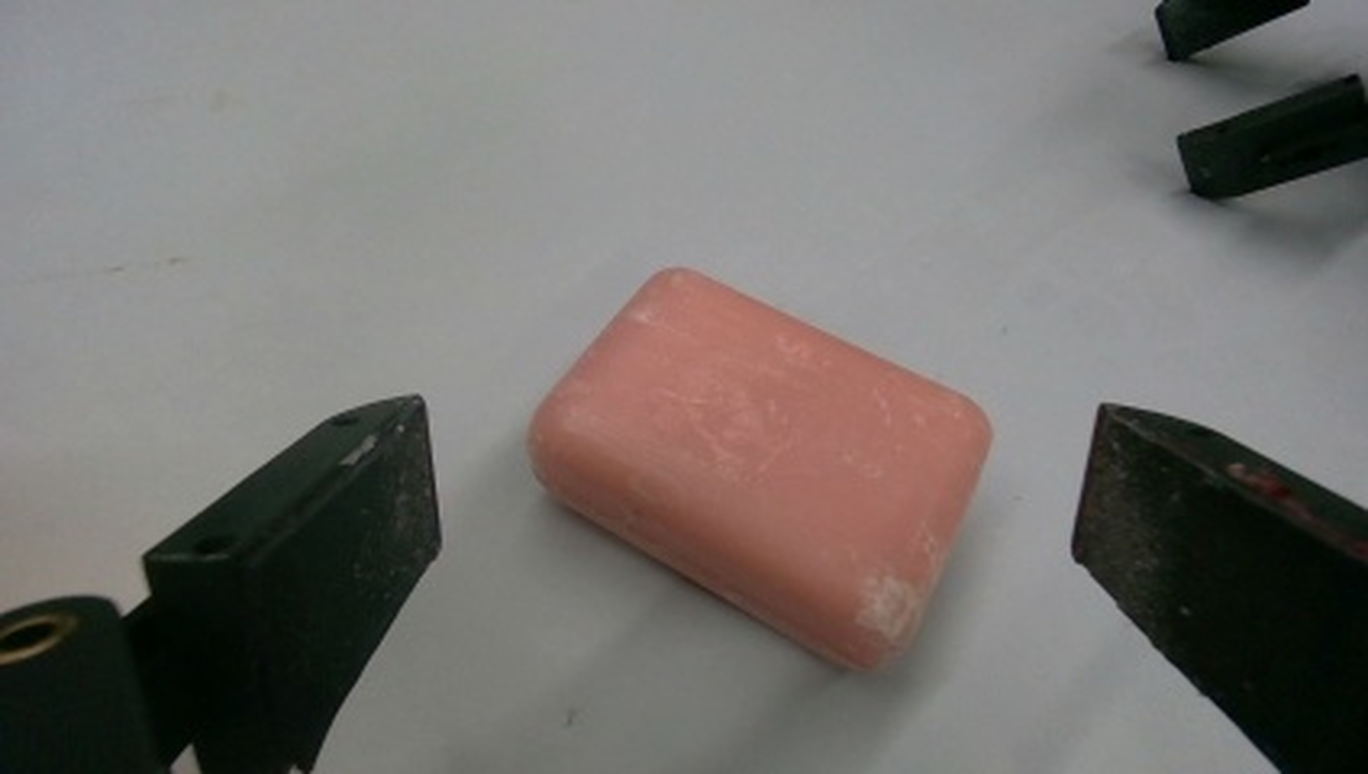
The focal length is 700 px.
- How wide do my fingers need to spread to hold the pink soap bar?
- 7 cm
